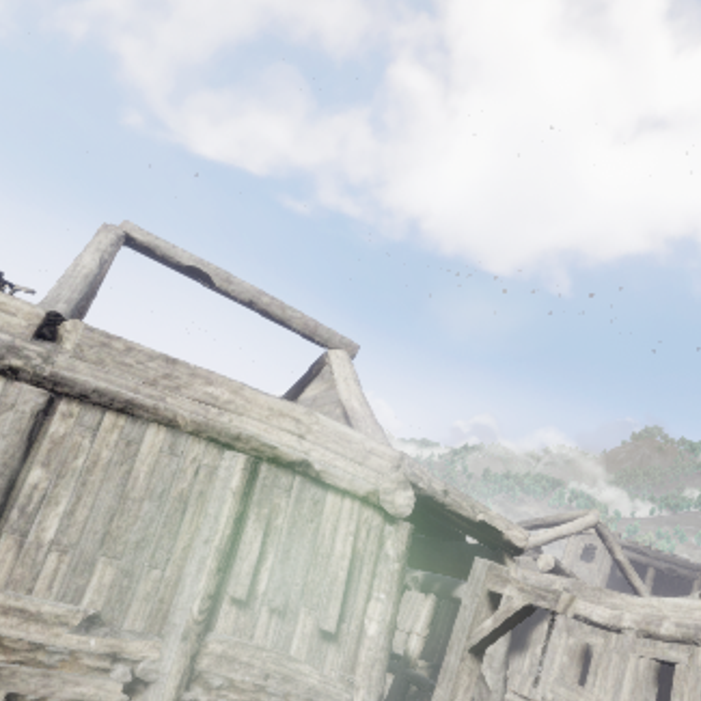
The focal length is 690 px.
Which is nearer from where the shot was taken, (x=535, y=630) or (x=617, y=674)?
(x=617, y=674)

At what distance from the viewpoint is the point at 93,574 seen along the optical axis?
776cm

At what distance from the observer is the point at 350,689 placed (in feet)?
28.0

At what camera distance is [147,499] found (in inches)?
320

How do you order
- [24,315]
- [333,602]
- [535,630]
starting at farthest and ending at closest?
[535,630] → [333,602] → [24,315]

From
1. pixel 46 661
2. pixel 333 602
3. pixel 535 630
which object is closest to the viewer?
pixel 46 661

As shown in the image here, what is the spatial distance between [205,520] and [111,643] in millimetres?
1564

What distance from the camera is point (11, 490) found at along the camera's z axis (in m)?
7.59

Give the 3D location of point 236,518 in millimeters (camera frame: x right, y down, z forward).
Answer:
(-1301, 2039, 8390)

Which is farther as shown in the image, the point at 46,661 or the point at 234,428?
the point at 234,428

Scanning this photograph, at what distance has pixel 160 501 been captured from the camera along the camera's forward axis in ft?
26.9

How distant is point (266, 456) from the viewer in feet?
28.8

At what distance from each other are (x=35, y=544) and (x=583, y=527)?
61.1 ft

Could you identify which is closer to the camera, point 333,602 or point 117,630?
point 117,630

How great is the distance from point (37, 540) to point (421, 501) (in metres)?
4.71

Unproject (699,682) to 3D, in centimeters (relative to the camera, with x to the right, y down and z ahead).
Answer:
(625, 596, 1143)

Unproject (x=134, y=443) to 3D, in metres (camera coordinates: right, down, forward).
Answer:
(-2.39, 1.10, 8.23)

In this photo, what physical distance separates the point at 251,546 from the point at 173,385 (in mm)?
2143

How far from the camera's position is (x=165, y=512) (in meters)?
8.19

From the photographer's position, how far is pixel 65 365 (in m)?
8.07

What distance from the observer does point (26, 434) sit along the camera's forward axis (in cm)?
772

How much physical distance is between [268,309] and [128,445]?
6235 mm

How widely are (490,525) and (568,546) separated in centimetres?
2941
